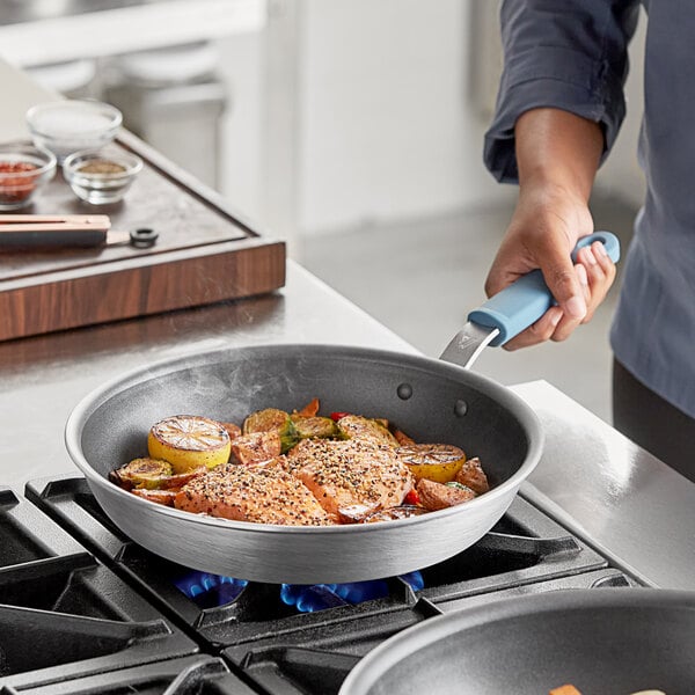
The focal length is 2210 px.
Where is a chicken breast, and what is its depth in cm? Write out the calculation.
Pixel: (253, 496)
Endpoints: (182, 488), (333, 519)
Size in pixels = sqrt((333 - 182)**2 + (519 - 488)**2) = 154 px
Physical size ~ 9.4 cm
Depth = focal length * physical size / size in pixels = 2210 * 9.4 / 154 = 134.9 cm
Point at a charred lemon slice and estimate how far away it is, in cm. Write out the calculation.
Pixel: (189, 443)
Endpoints: (147, 439), (231, 446)
Size in pixels = sqrt((231 - 147)**2 + (446 - 439)**2) = 84 px
Physical size ~ 5.5 cm
Depth = focal length * physical size / size in pixels = 2210 * 5.5 / 84 = 144.7 cm
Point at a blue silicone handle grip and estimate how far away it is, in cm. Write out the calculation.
Pixel: (529, 297)
Endpoints: (485, 327), (614, 235)
Size in pixels = sqrt((614 - 485)**2 + (327 - 235)**2) = 158 px
Physical size ~ 11.4 cm
Depth = focal length * physical size / size in pixels = 2210 * 11.4 / 158 = 159.5 cm
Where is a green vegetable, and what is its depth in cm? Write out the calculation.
Pixel: (365, 430)
Endpoints: (337, 422), (396, 439)
Size in pixels = sqrt((396 - 337)**2 + (439 - 422)**2) = 61 px
Physical size ~ 4.2 cm
Depth = focal length * physical size / size in pixels = 2210 * 4.2 / 61 = 152.2 cm
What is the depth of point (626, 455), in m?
1.594
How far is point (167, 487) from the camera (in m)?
1.419
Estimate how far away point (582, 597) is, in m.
1.223
